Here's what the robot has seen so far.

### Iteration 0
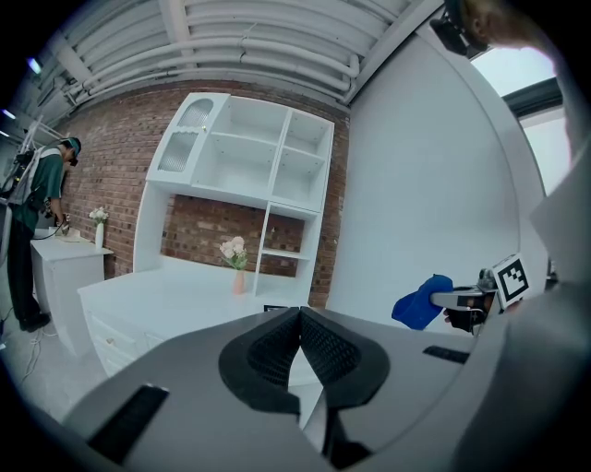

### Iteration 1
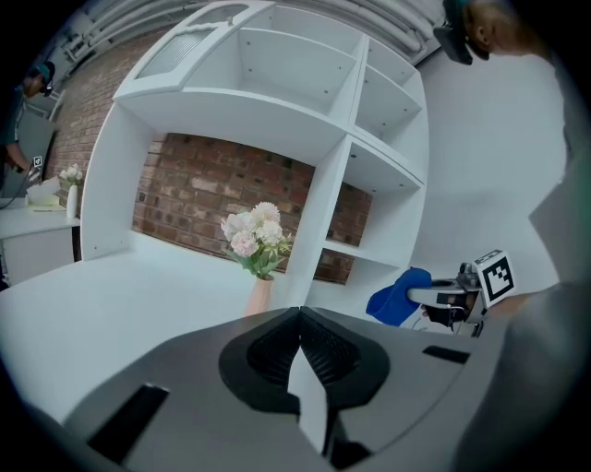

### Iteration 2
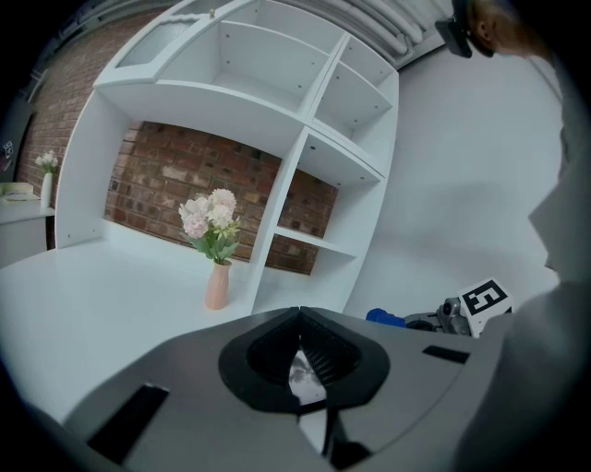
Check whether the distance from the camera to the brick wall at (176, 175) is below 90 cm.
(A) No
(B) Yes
B

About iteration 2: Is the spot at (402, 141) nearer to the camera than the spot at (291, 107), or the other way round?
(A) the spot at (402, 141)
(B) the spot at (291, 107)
B

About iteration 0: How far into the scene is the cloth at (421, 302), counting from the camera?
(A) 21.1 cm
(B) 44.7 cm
A

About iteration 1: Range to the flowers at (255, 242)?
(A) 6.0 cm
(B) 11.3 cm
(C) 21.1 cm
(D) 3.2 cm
C

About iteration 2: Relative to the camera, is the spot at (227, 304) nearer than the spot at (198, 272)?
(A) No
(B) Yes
B

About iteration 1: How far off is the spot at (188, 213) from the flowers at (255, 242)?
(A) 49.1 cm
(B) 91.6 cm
A

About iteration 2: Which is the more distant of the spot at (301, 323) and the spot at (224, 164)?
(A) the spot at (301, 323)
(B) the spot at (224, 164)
B

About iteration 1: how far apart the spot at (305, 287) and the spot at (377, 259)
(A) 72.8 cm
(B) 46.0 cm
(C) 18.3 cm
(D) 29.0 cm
C

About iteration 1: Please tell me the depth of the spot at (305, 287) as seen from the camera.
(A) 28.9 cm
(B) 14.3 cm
A

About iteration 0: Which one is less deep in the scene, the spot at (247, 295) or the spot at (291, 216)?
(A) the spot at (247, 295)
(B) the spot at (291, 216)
A

